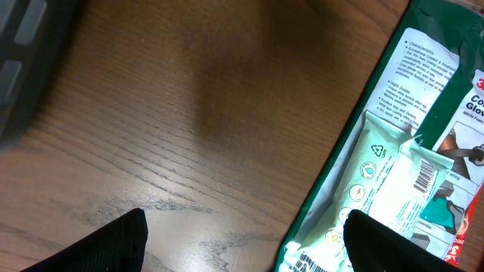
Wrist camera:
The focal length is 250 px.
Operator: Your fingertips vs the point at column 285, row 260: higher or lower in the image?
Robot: higher
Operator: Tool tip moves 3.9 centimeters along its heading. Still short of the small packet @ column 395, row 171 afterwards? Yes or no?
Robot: yes
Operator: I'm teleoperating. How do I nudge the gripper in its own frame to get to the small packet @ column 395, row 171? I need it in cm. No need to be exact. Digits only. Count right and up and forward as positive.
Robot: (12, -3, 9)
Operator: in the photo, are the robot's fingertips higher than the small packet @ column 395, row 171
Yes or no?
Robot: no
